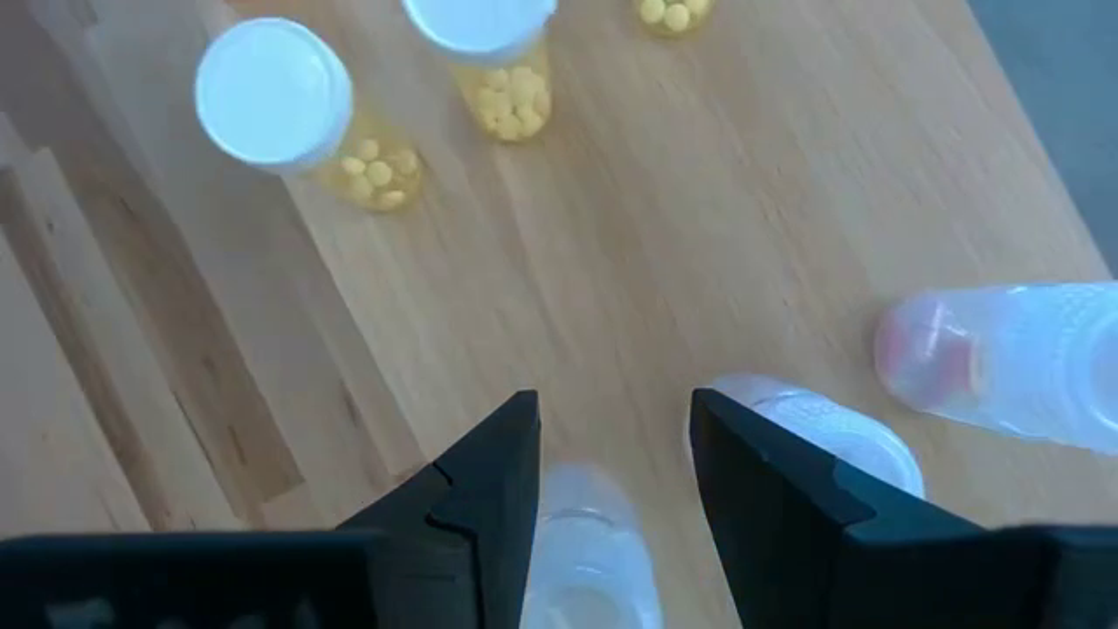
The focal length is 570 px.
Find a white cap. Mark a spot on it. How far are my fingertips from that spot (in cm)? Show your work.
Where the fingertips would meet: pixel (625, 412), depth ≈ 10.9 cm
White cap: pixel (273, 88), depth ≈ 9.9 cm
Ahead = object depth − fingertip depth = 9.9 − 10.9 = -1.0 cm
Right of the fingertips ≈ -6.3 cm
Down from the fingertips ≈ -5.9 cm
Total distance = √(ahead² + right² + down²) = √((-1.0)² + (-6.3)² + (-5.9)²) = 8.7 cm
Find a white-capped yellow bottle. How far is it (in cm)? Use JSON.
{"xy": [486, 34], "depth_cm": 9.8}
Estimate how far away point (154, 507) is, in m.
0.305
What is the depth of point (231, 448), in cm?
30.5
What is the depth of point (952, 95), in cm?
15.6
